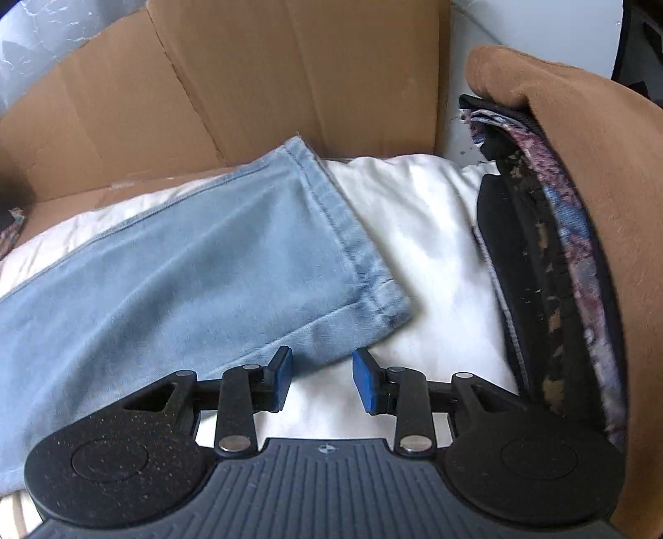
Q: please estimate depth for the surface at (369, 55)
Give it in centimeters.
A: roughly 18.8 cm
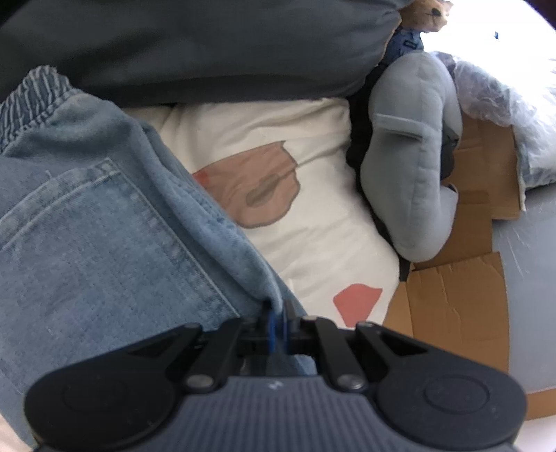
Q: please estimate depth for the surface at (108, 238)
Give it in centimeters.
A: roughly 13.5 cm
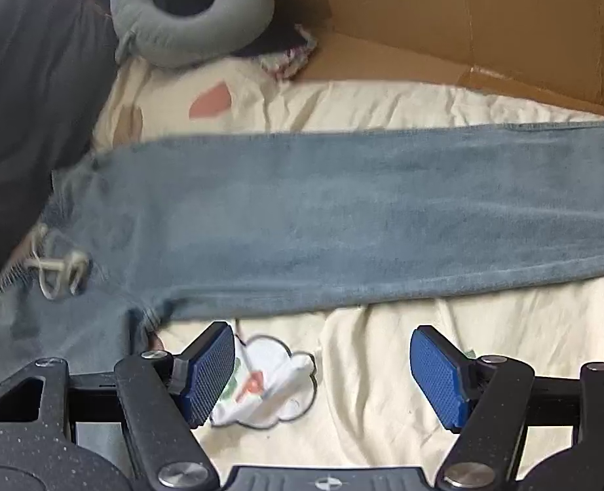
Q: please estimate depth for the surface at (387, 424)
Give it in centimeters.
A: roughly 44.5 cm
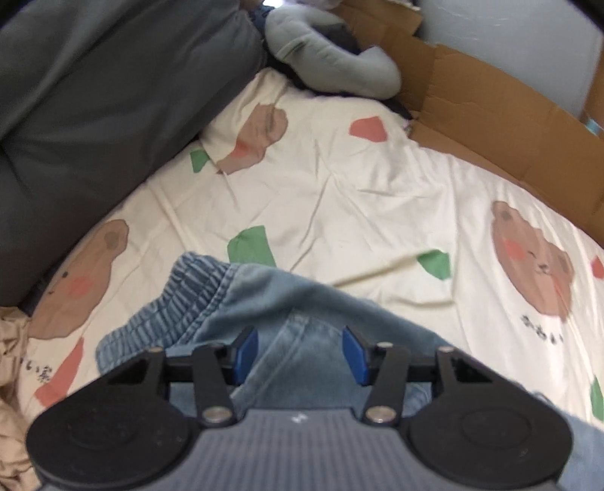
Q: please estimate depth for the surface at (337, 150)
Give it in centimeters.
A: roughly 38.7 cm
